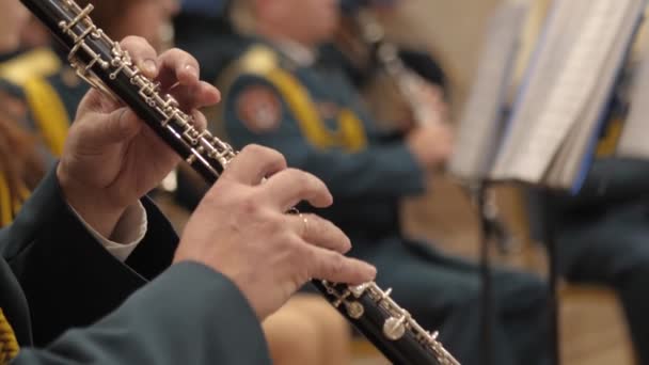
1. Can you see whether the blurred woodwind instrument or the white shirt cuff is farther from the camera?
The blurred woodwind instrument.
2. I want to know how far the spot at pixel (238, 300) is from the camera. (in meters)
About 1.14 m.
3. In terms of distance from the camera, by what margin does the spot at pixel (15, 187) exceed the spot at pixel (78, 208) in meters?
About 0.30 m.
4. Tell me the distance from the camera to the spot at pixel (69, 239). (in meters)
About 1.34 m.
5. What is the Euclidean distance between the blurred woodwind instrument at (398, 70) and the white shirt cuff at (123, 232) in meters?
About 1.85 m.
